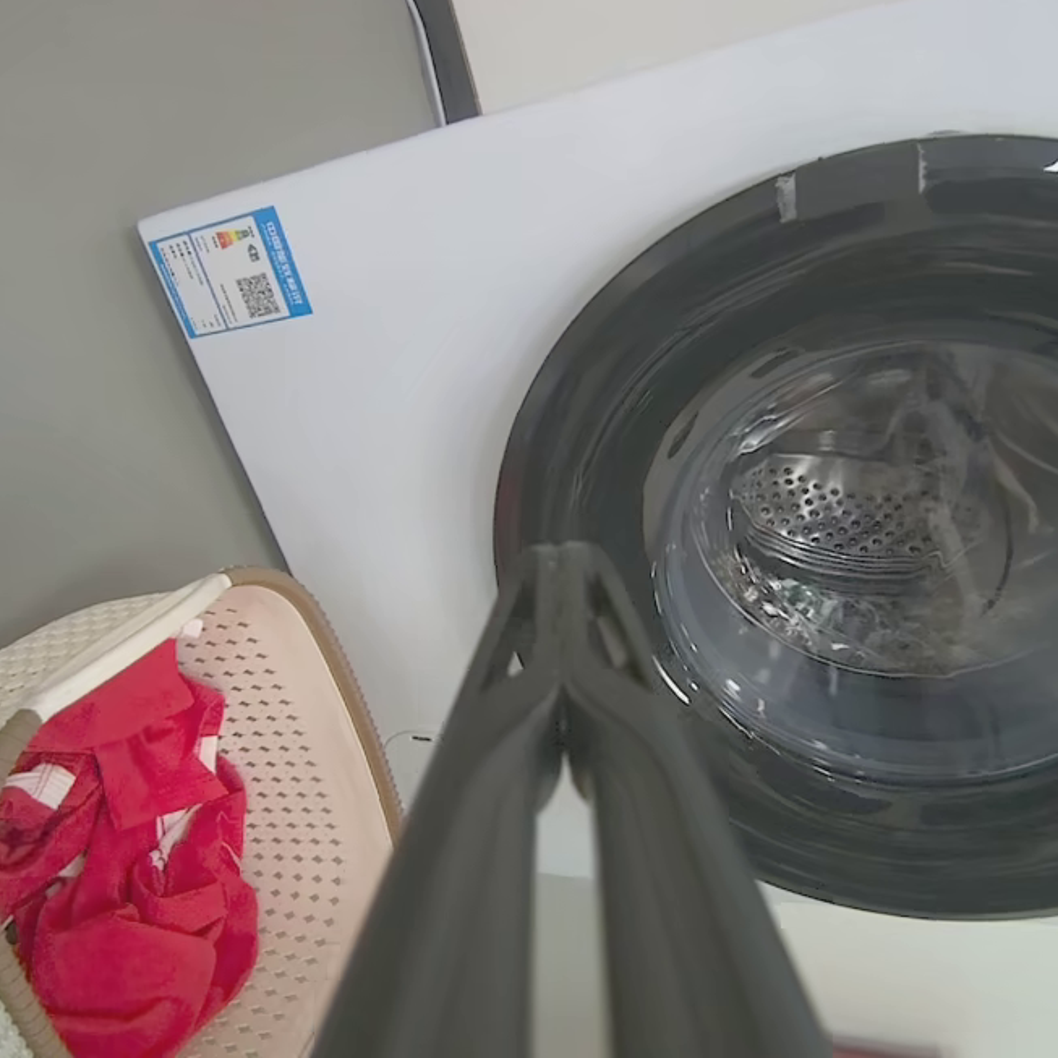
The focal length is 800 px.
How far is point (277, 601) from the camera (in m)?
0.44
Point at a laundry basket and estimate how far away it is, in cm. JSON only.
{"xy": [260, 650], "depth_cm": 46.7}
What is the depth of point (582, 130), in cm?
39.7
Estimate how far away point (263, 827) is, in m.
0.52
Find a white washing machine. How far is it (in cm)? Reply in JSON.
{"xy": [1023, 323], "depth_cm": 35.9}
